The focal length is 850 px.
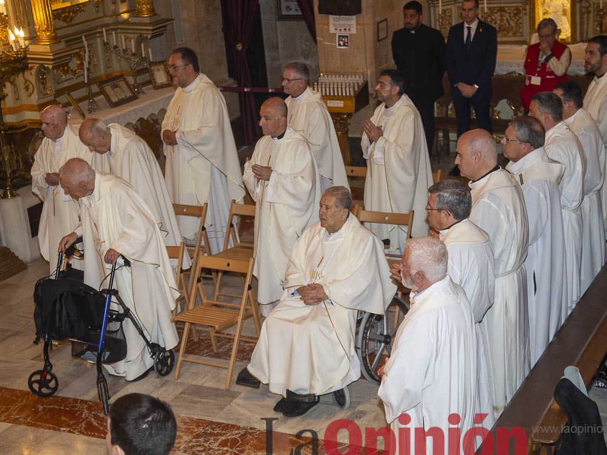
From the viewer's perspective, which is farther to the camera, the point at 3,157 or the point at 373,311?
the point at 3,157

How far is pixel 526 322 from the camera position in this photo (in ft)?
18.2

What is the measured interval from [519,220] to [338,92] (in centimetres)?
589

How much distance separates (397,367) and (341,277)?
1.62 meters

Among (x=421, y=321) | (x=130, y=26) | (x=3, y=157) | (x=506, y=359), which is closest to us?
(x=421, y=321)

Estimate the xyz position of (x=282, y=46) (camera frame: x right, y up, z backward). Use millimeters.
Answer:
(-338, 2854, -13376)

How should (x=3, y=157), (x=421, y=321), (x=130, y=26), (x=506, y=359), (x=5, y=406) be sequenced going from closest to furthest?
(x=421, y=321) → (x=506, y=359) → (x=5, y=406) → (x=3, y=157) → (x=130, y=26)

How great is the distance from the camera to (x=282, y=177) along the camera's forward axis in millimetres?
6935

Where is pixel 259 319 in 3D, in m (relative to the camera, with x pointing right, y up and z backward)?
(-0.35, -0.73, -6.69)

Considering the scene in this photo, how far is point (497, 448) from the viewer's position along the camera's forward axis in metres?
4.30

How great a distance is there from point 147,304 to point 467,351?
3.05m

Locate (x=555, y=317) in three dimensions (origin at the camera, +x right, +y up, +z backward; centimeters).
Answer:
(188, -67, -627)

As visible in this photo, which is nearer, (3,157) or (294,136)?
(294,136)

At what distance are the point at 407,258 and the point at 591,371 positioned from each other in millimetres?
1552

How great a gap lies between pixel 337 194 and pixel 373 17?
19.4ft

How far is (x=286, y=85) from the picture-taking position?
8172 mm

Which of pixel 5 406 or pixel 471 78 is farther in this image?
pixel 471 78

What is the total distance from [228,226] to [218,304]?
3.52 ft

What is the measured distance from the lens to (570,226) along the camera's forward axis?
658 centimetres

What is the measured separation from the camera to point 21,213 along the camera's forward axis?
9064 millimetres

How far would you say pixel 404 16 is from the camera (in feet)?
33.3

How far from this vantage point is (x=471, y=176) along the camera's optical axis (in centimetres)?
533

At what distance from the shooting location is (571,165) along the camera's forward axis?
20.8ft
